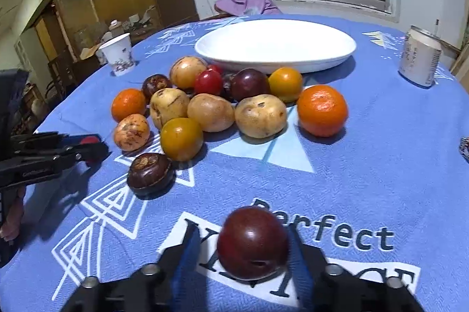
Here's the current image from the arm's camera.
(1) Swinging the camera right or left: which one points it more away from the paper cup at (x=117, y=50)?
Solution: right
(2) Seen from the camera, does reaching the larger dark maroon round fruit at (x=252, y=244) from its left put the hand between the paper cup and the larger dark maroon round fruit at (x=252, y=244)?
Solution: yes
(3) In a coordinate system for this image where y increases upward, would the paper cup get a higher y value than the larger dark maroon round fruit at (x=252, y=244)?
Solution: yes
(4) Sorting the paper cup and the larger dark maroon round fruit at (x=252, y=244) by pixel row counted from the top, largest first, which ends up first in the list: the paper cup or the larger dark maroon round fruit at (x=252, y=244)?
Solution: the larger dark maroon round fruit
